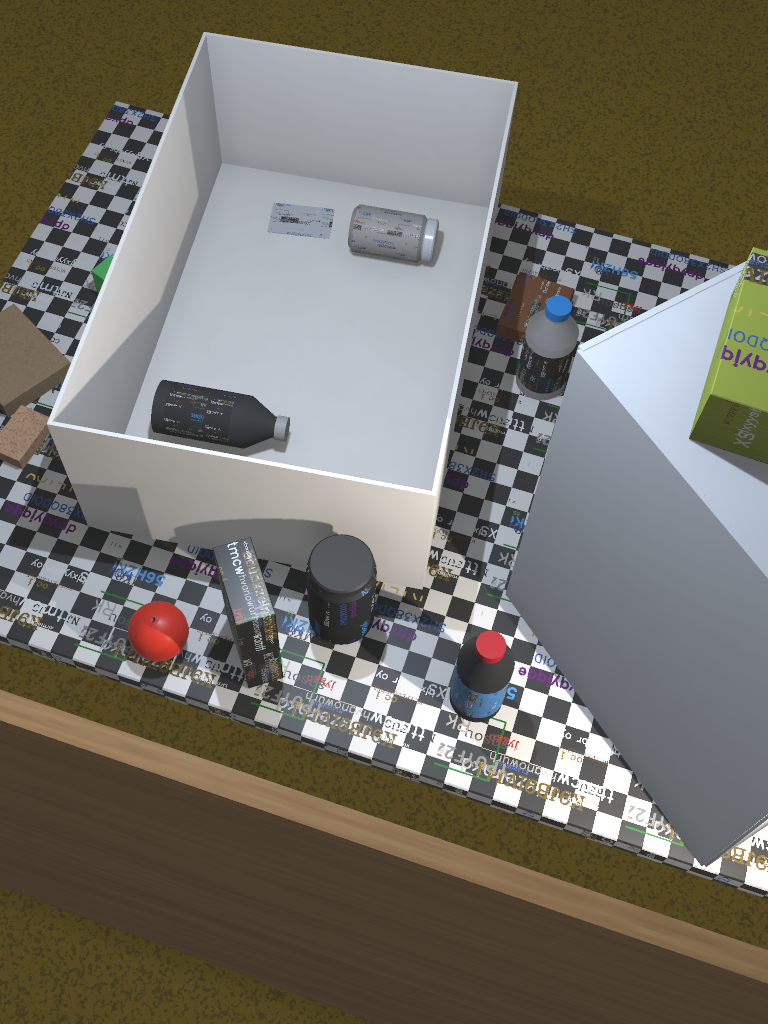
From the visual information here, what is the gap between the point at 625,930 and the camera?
29.54 inches

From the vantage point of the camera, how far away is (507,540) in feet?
4.529

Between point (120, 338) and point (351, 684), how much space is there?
47.8 centimetres

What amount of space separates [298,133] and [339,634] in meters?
0.715

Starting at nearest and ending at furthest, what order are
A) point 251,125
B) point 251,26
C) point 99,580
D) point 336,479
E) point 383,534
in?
point 336,479 → point 383,534 → point 99,580 → point 251,125 → point 251,26

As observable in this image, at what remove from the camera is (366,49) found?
2.730 metres

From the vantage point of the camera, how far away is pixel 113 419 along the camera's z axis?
1377mm

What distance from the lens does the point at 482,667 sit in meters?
1.166

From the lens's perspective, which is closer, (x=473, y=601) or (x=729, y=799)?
(x=729, y=799)

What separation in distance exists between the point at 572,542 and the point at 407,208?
695mm

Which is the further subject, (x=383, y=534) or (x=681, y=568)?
(x=383, y=534)

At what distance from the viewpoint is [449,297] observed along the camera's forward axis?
154.9 cm

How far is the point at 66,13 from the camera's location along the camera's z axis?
9.048ft

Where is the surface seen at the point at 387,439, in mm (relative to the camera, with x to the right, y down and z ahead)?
(4, -90, 1439)

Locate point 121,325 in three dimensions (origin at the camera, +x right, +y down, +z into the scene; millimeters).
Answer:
(-302, -215, 1343)

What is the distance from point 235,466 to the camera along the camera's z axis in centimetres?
118.0

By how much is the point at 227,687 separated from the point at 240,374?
41.7cm
